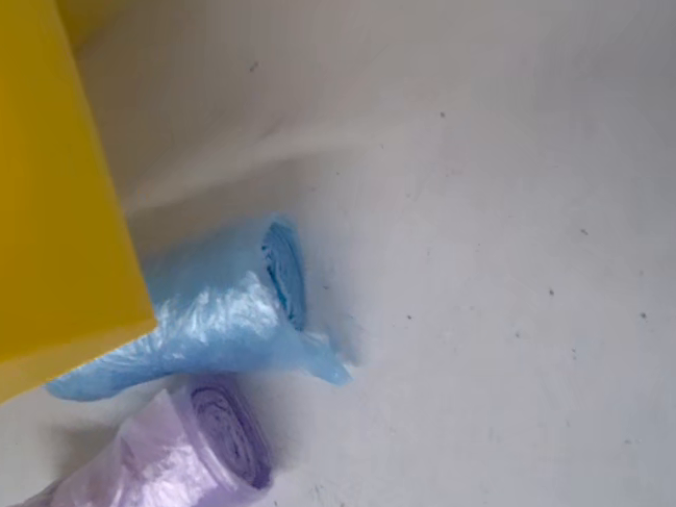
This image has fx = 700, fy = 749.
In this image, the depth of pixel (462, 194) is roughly 20.4 cm.
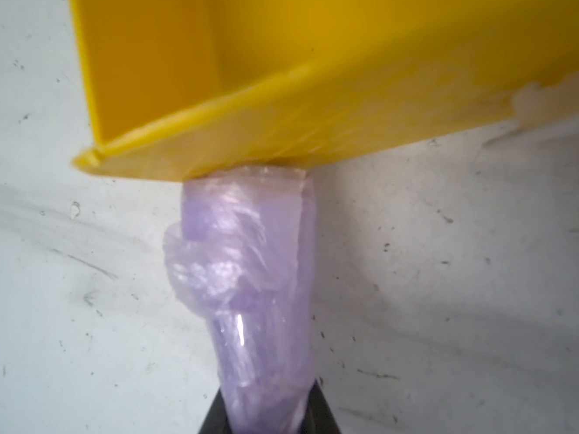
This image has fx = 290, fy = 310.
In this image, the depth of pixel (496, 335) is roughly 9.3 cm.
